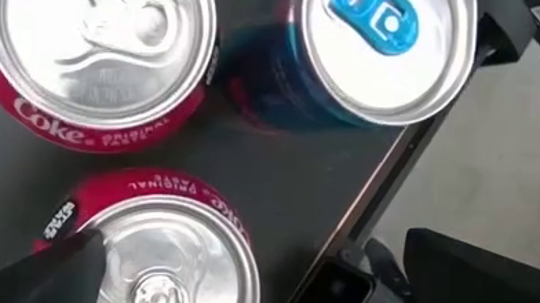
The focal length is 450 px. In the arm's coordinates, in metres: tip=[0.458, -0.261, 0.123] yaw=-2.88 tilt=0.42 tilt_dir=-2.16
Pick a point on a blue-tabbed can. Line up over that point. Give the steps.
Blue-tabbed can: at (379, 17)
Spot straight below the gripper: (234, 240)
Error right in the picture ≈ 0.034 m
Error up in the picture ≈ 0.058 m
Picture right, in the arm's axes = (cos(yaw), sin(yaw)) = (cos(-2.88), sin(-2.88)) = (-0.966, -0.259)
Picture up, in the arm's axes = (-sin(yaw), cos(yaw)) = (0.259, -0.966)
Move = error right · picture right + error up · picture up = 0.034 · (-0.966, -0.259) + 0.058 · (0.259, -0.966) = (-0.018, -0.065) m
Target = tip + move = (0.458, -0.261) + (-0.018, -0.065) = (0.440, -0.326) m
Distance to move = √((-0.018)² + (-0.065)²) = 0.067 m
Lined up already (within 0.02 m)? 0.067 ≥ 0.02, so no
